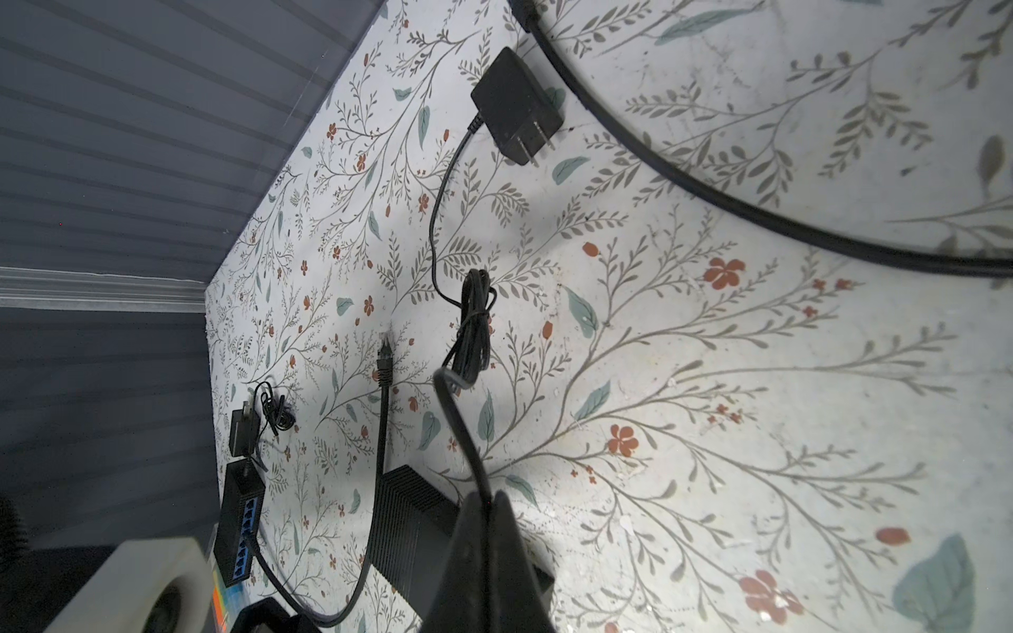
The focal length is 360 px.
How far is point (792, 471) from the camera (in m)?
0.14
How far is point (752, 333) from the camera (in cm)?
15.1
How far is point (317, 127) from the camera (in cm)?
40.6
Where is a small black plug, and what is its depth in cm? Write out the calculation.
Position in the image: (522, 120)
Edge pixels: (486, 70), (541, 148)
Span in pixels = √((541 - 486)² + (148 - 70)²) = 95 px
Physical span ≈ 5.5 cm
Depth = focal length × physical span / span in pixels = 360 × 5.5 / 95 = 20.8 cm
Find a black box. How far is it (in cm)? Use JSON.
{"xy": [244, 484], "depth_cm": 43.9}
